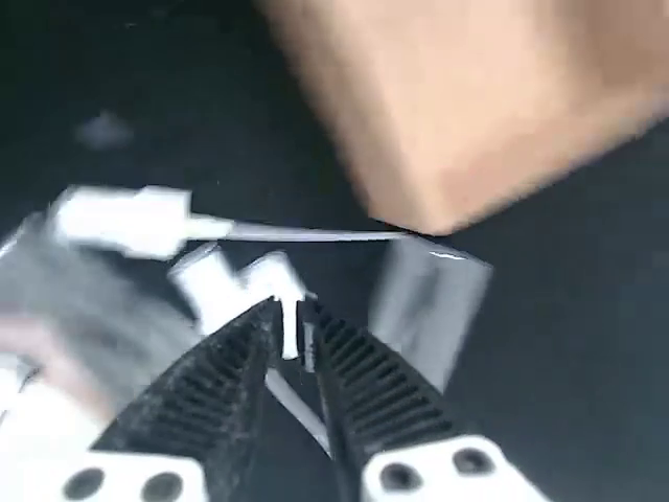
distance camera the loose white spray tops at (127, 220)
A. 9.7 cm
B. 18.9 cm
B
distance camera the spot at pixel (213, 365)
A. 4.4 cm
B. 6.8 cm
C. 10.6 cm
D. 2.8 cm
C
distance camera the spot at pixel (96, 423)
A. 64.7 cm
B. 19.8 cm
C. 35.8 cm
B
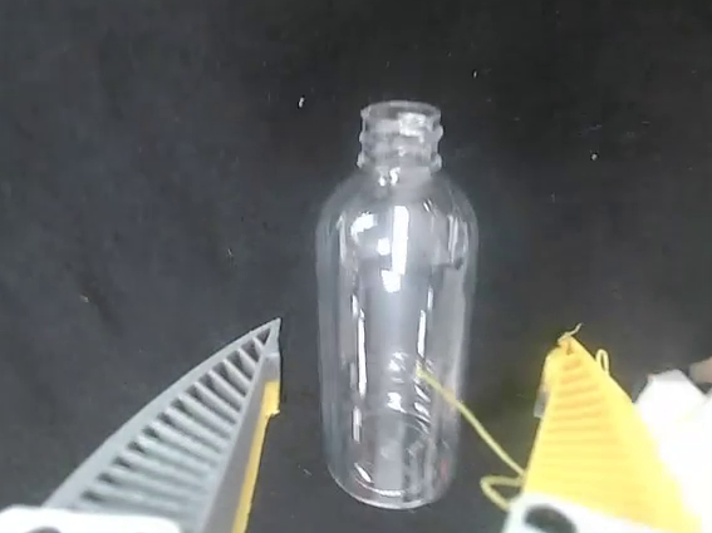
distance camera the spot at pixel (494, 42)
A. 14.8 cm
B. 25.2 cm
A
distance camera the spot at pixel (25, 445)
A. 9.3 cm
B. 19.1 cm
C. 4.5 cm
B
distance camera the spot at pixel (489, 139)
A. 8.7 cm
B. 16.0 cm
C. 4.7 cm
D. 29.6 cm
B
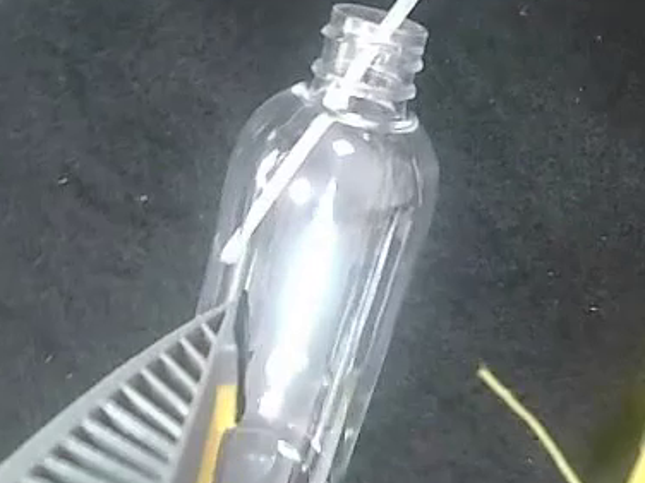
distance camera the spot at pixel (613, 17)
A. 7.9 cm
B. 4.1 cm
C. 15.2 cm
C
distance camera the spot at pixel (246, 119)
A. 17.0 cm
B. 59.7 cm
C. 39.3 cm
D. 25.8 cm
A
distance camera the spot at pixel (151, 268)
A. 10.4 cm
B. 34.0 cm
C. 18.8 cm
D. 61.5 cm
C
